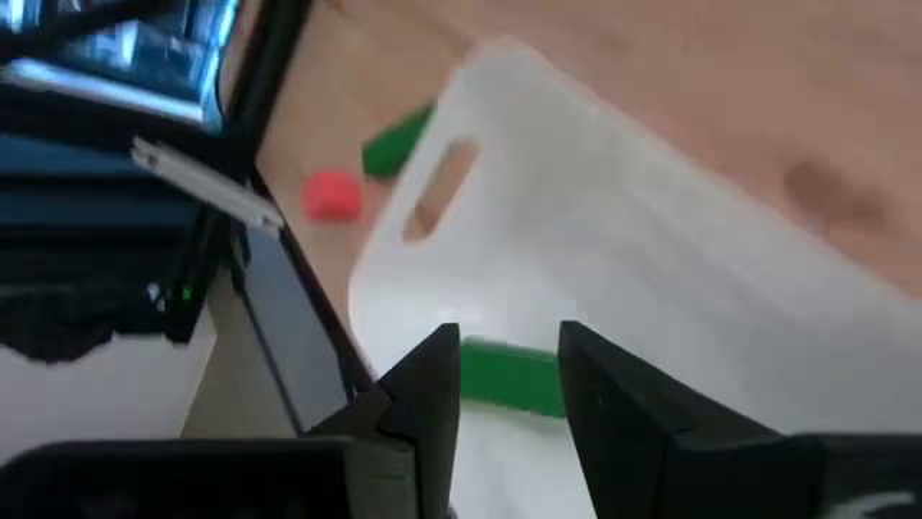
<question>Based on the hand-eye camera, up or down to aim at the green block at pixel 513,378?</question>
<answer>down</answer>
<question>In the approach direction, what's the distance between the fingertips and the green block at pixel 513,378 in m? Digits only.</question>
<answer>0.093</answer>
